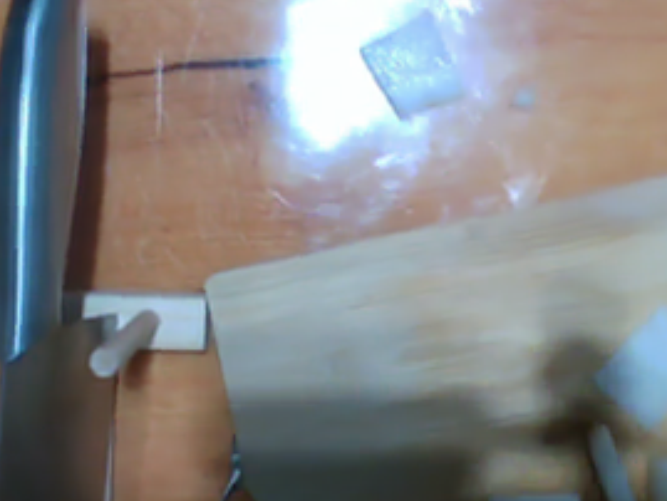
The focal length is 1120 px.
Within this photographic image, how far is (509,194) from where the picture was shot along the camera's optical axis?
42.0 cm

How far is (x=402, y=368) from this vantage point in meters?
0.404

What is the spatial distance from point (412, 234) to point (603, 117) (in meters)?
0.081

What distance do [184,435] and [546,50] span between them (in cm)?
19.2

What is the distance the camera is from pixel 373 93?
418 millimetres

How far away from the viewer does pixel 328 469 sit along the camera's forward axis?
0.404 m

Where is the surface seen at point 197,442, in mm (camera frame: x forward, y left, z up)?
(420, 51, -73)

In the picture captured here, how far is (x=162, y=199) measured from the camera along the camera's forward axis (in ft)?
1.368

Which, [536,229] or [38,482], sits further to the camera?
[536,229]

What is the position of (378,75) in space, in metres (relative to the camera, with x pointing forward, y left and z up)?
(0.418, -0.016, 0.064)

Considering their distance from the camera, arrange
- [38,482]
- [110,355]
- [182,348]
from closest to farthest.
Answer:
1. [110,355]
2. [38,482]
3. [182,348]

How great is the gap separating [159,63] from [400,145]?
0.308 feet

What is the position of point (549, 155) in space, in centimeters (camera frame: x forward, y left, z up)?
(42.0, -7.6, 3.4)

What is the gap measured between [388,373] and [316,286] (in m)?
0.040

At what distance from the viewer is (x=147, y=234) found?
1.369 feet

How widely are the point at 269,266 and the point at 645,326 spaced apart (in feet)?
0.429

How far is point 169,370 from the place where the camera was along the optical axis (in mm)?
419

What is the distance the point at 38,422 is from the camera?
0.337 m

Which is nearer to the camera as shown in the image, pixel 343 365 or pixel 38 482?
pixel 38 482

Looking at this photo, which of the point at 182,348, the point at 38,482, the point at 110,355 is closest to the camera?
the point at 110,355

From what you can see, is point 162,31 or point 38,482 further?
point 162,31

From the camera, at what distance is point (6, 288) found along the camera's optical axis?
318 millimetres

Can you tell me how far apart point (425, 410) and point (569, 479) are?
0.055 meters
